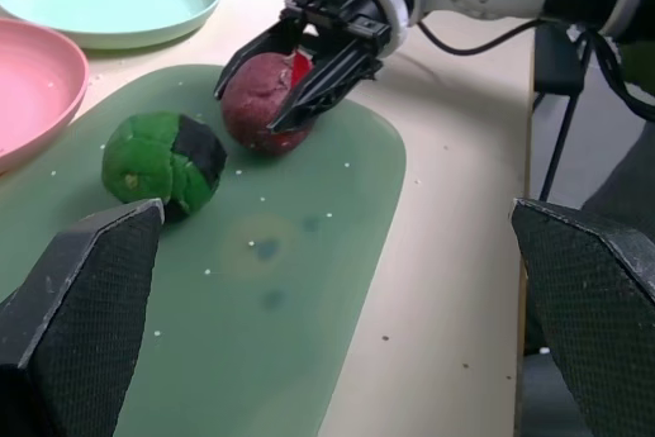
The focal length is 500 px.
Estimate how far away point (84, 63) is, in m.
0.336
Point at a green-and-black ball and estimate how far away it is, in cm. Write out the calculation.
Location: (160, 155)
Endpoints: (109, 139), (216, 185)
Size in the image = √((216 - 109)² + (185 - 139)²) = 116 px
Physical size ≈ 5.5 cm
Depth = focal length × physical size / size in the image = 500 × 5.5 / 116 = 23.7 cm
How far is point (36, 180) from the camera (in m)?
0.281
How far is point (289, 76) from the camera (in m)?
0.283
